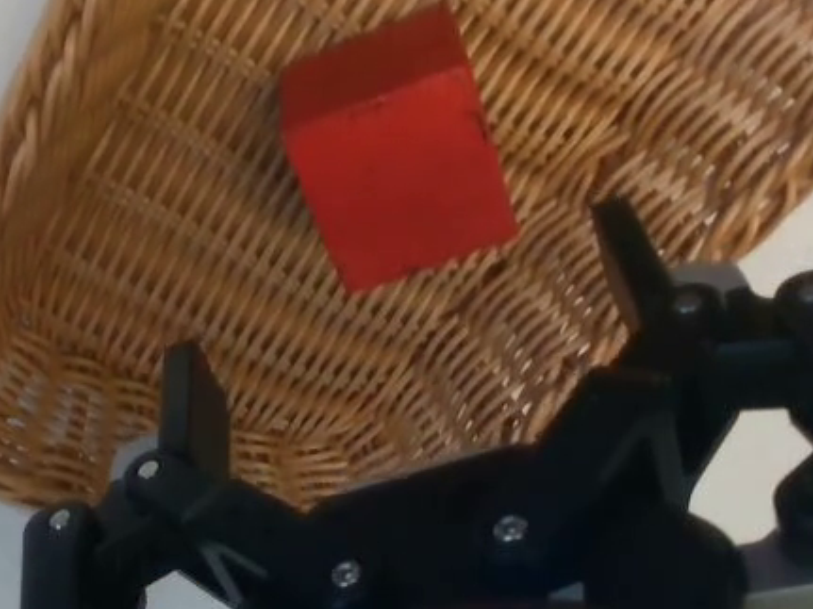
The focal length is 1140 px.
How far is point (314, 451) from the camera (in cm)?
41.1
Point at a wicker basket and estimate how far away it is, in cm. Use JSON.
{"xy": [129, 217], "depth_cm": 35.4}
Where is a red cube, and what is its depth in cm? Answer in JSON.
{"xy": [383, 131], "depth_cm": 28.1}
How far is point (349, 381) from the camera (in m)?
0.394
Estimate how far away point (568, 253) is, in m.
0.346
